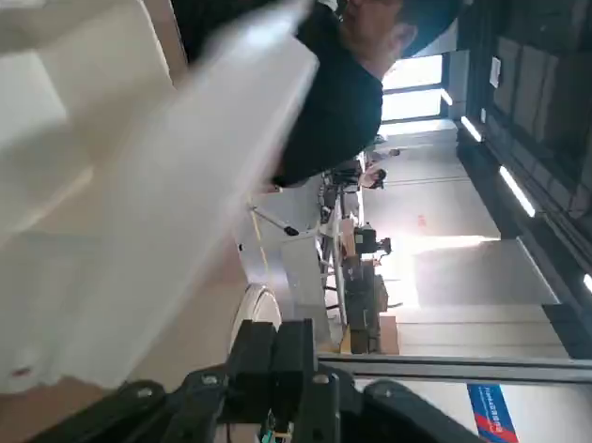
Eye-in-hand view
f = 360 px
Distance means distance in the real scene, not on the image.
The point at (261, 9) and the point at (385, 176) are 6.3m apart.
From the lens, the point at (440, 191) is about 6.6m away.
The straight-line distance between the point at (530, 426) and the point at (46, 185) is 4.3m.
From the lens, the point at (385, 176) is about 6.8m away.
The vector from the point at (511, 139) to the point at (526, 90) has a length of 0.8m.
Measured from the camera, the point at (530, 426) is 3.3m away.
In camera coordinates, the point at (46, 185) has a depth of 0.3m.
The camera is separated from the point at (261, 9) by 0.7m.
